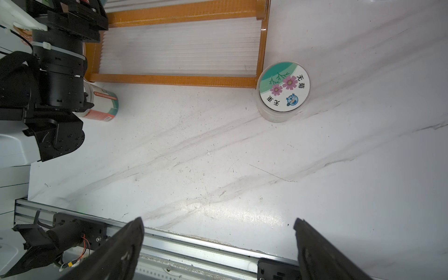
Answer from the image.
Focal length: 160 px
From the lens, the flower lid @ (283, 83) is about 252 mm away.
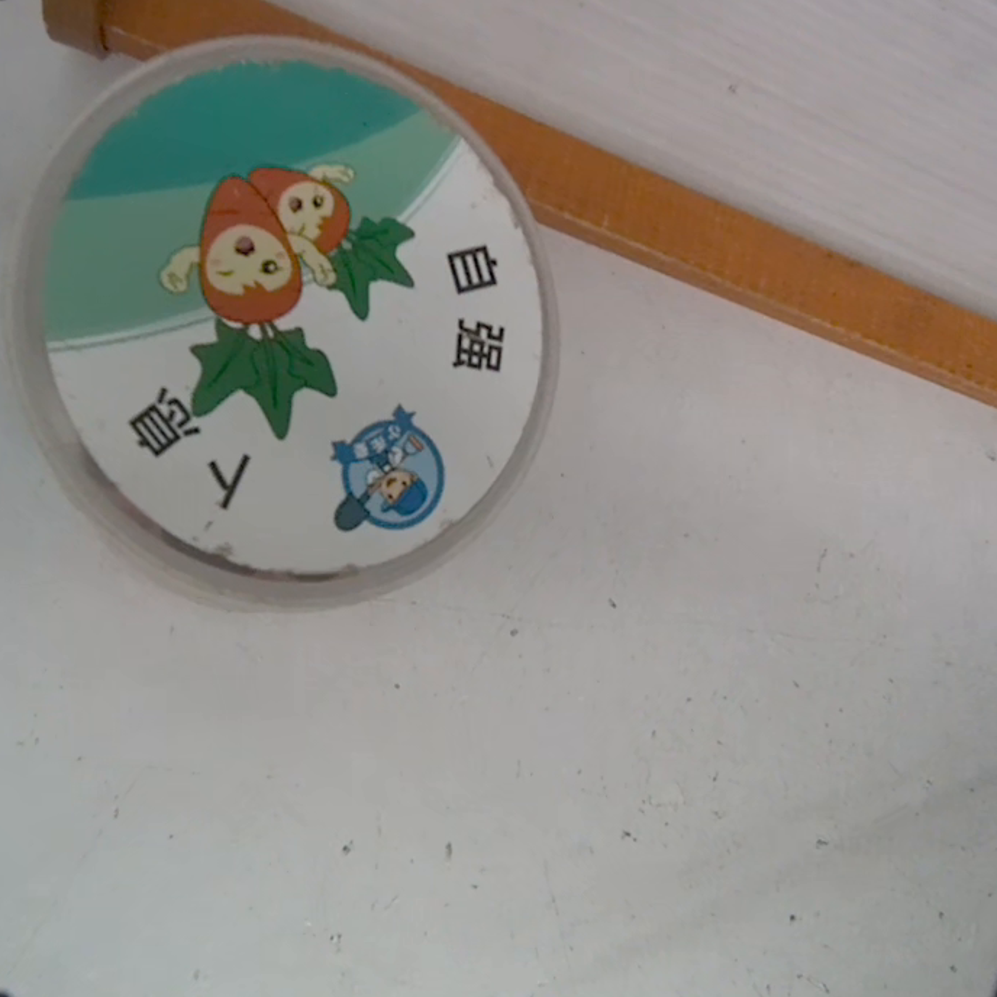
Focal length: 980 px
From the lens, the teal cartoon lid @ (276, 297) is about 147 mm away.
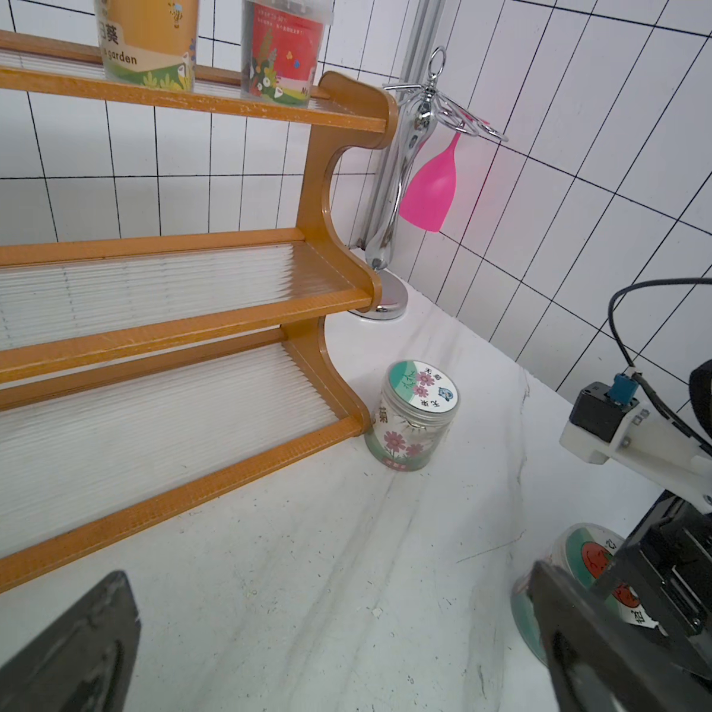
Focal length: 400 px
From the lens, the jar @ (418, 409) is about 392 mm away.
